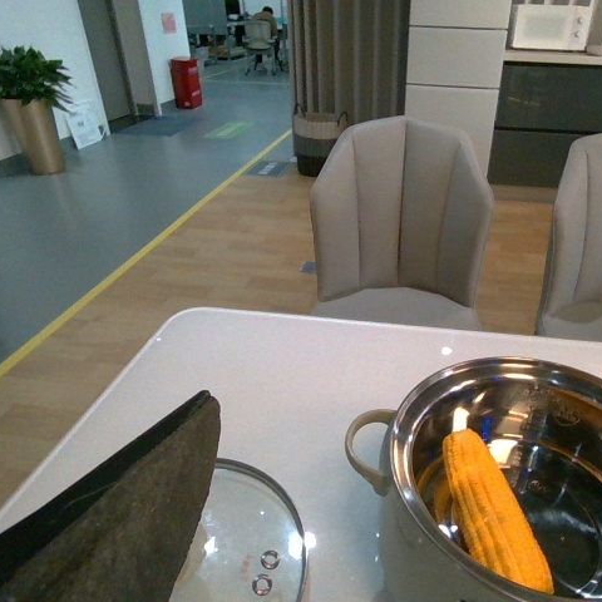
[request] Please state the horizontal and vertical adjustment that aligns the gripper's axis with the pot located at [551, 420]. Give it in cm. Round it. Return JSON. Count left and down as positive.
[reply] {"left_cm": -15, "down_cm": 25}
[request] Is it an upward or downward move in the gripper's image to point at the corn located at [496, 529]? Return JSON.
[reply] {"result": "down"}
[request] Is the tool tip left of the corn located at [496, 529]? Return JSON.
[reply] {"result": true}
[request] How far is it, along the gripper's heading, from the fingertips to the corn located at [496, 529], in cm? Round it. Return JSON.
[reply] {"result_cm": 16}
